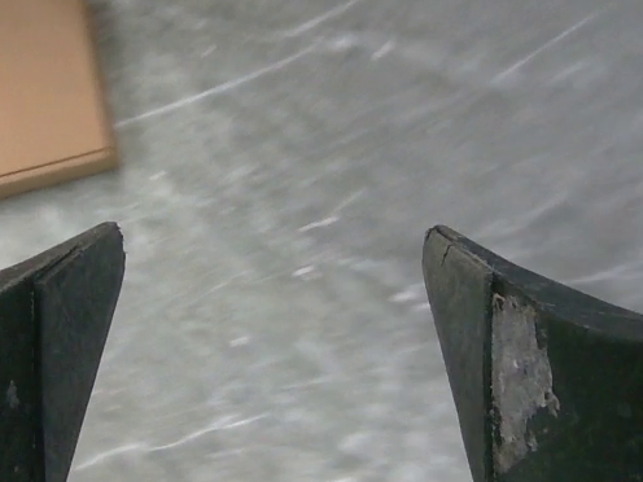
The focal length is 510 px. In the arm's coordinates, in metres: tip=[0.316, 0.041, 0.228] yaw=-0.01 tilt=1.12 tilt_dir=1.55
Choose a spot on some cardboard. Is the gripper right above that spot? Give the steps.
Cardboard: at (4, 88)
Going straight down, the gripper lands at: (280, 268)
Offset right in the image ≈ -0.196 m
Offset up in the image ≈ 0.122 m
Image right, in the arm's axes = (cos(yaw), sin(yaw)) = (cos(-0.01), sin(-0.01)) = (1.000, -0.010)
Image up, in the arm's axes = (-sin(yaw), cos(yaw)) = (0.010, 1.000)
Move = offset right × image right + offset up × image up = -0.196 × (1.000, -0.010) + 0.122 × (0.010, 1.000) = (-0.195, 0.124) m
Goal = tip + move = (0.316, 0.041) + (-0.195, 0.124) = (0.121, 0.165) m
Distance to move = √((-0.195)² + 0.124²) = 0.231 m
Lined up (within 0.02 m)? 0.231 ≥ 0.02, so no
